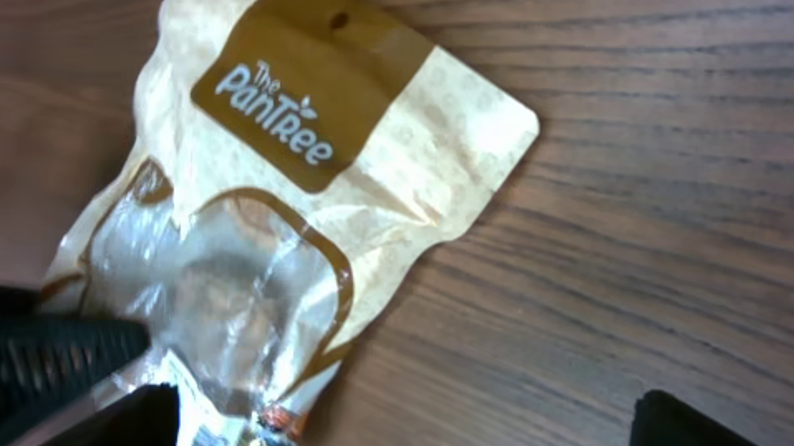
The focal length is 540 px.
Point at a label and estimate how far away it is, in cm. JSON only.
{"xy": [307, 77], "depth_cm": 19.9}
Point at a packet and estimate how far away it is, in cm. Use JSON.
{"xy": [330, 148], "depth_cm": 19.9}
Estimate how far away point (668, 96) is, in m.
0.160
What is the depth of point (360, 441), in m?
0.249
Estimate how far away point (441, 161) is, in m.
0.191
